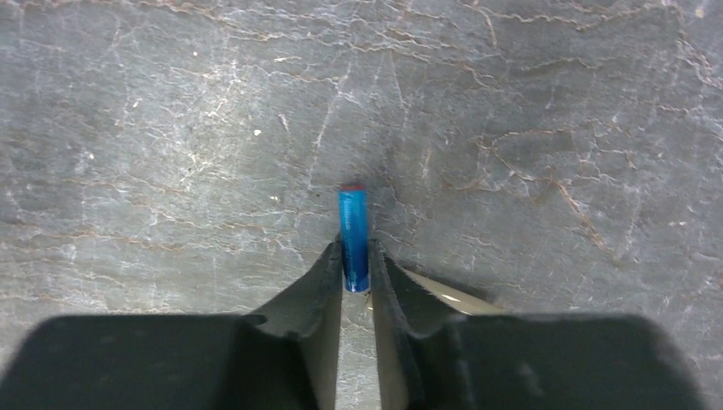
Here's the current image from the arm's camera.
### camera to the spot at column 538, row 224 distance pls
In centimetres, please. Reply in plain English.
It's roughly 15.4 cm from the lens.

### How far is the spot at column 328, row 256 to the spot at column 382, row 105 in centimetres? Reply in plain English.
It's about 5.9 cm.

### Camera distance of the spot at column 382, row 105 in centimetres? Reply in plain English.
I'd say 13.7 cm.

